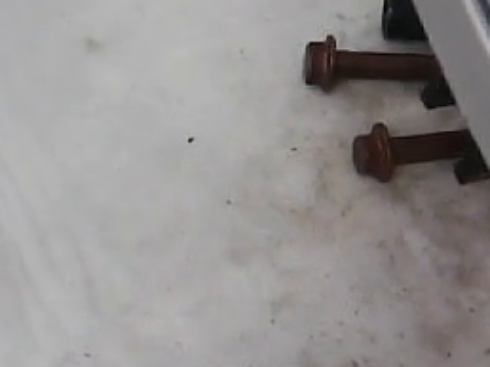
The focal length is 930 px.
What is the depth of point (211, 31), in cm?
35.0
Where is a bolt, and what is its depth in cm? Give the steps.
Position in the image: (327, 65)
Opposite edges: (305, 67), (412, 55)
Size in the image = sqrt((412 - 305)^2 + (67 - 55)^2) = 108 px
True size: about 3.9 cm
Depth = focal length * true size / size in the image = 930 * 3.9 / 108 = 33.6 cm
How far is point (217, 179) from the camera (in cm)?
32.4
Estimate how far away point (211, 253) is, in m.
0.313
